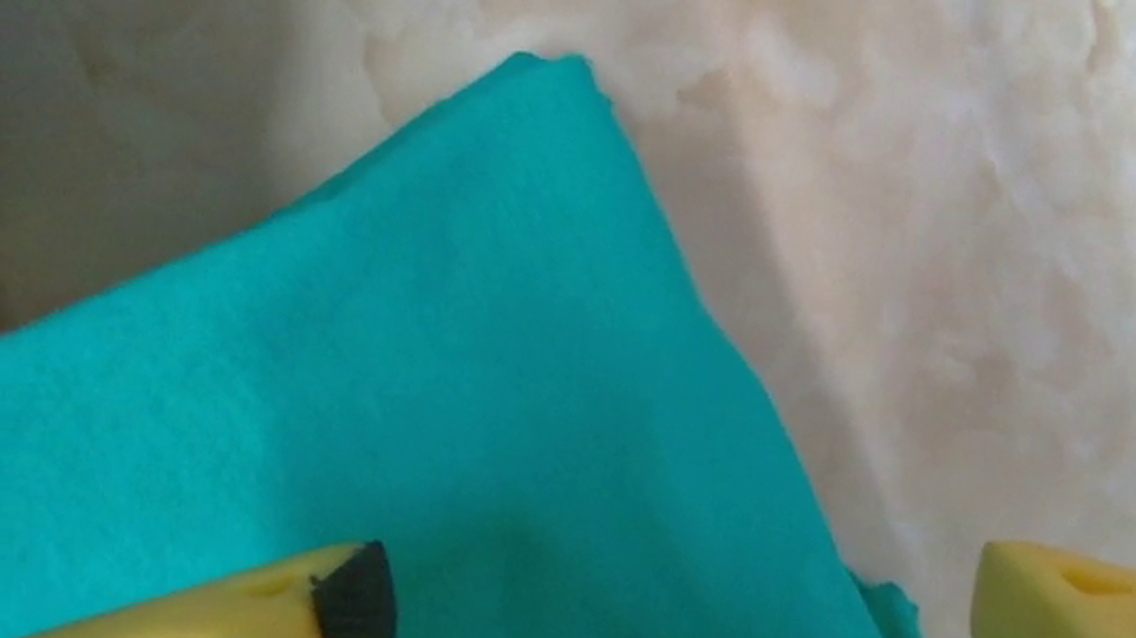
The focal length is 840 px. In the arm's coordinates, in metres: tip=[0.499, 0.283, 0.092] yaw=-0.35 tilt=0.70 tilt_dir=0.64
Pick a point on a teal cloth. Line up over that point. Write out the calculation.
Teal cloth: pixel (176, 422)
Where the gripper would land: (517, 495)
Error right in the image ~ -0.057 m
Error up in the image ~ 0.016 m
Image right, in the arm's axes = (cos(yaw), sin(yaw)) = (cos(-0.35), sin(-0.35)) = (0.939, -0.343)
Image up, in the arm's axes = (-sin(yaw), cos(yaw)) = (0.343, 0.939)
Move = error right * image right + error up * image up = -0.057 * (0.939, -0.343) + 0.016 * (0.343, 0.939) = (-0.048, 0.035) m
Goal = tip + move = (0.499, 0.283) + (-0.048, 0.035) = (0.451, 0.318) m
Distance to move = sqrt((-0.048)**2 + 0.035**2) = 0.059 m
Lined up before the move (within 0.02 m)? 0.059 >= 0.02, so no
